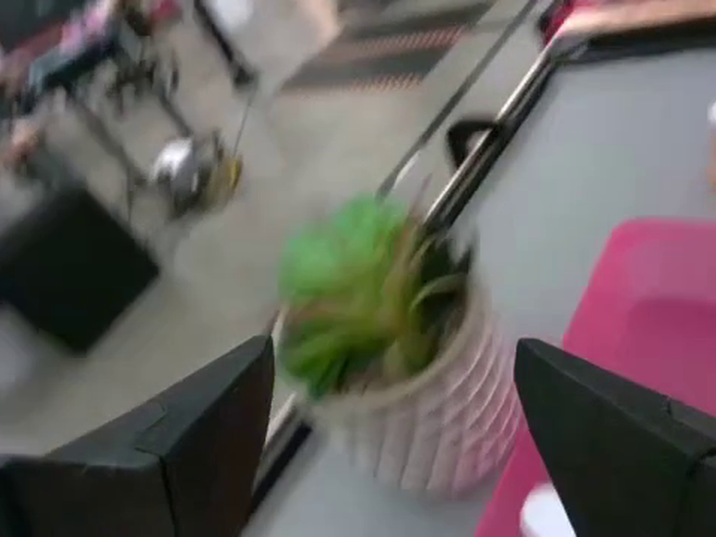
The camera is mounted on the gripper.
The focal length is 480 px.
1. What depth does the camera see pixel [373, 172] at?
About 232.9cm.
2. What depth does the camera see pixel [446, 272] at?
About 25.8cm.
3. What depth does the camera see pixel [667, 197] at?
About 40.2cm.
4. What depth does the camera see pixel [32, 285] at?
About 199.1cm.
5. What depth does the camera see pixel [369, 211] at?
About 30.2cm.
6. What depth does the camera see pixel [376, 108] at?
About 277.2cm.
